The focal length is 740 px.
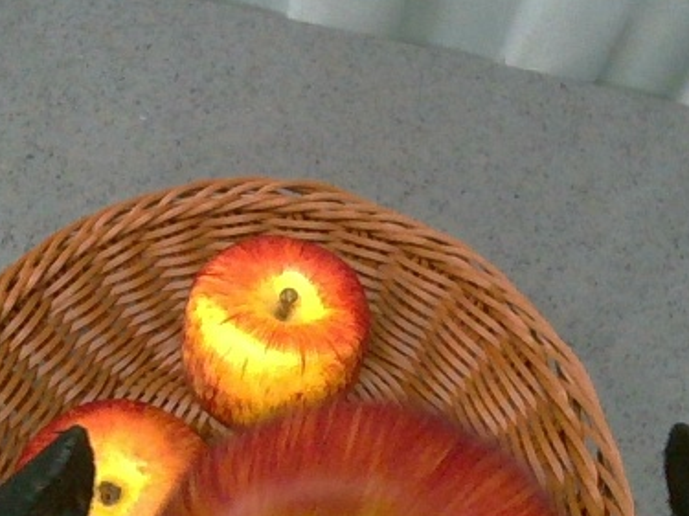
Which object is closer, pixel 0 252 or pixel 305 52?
pixel 0 252

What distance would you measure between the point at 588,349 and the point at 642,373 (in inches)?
1.04

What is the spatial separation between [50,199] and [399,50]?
0.239 m

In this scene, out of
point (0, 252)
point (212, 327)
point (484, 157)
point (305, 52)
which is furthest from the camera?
point (305, 52)

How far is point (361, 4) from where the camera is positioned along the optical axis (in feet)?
1.547

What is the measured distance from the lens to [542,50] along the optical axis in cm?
46.9

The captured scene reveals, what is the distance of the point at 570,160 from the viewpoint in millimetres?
433

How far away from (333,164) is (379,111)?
0.055m

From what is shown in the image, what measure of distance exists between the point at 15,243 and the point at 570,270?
275mm

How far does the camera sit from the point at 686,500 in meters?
0.093

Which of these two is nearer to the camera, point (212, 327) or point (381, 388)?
point (212, 327)

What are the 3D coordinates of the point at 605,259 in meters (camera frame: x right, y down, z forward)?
(0.135, 0.001, 0.389)

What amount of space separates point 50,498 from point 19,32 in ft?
1.390

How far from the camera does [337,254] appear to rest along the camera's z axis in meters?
0.302

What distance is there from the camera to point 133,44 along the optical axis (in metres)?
0.443

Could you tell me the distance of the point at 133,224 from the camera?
278 mm

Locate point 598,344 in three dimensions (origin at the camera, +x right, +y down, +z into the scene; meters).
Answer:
(0.120, 0.041, 0.355)

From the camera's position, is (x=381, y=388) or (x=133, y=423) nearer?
(x=133, y=423)

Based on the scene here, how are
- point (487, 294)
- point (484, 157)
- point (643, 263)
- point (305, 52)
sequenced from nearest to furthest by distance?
point (487, 294), point (643, 263), point (484, 157), point (305, 52)

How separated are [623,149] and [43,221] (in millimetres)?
330

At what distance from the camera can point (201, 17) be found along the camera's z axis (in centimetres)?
47.0

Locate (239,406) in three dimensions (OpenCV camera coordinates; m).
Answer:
(-0.036, 0.051, 0.247)

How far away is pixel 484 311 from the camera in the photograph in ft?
0.927
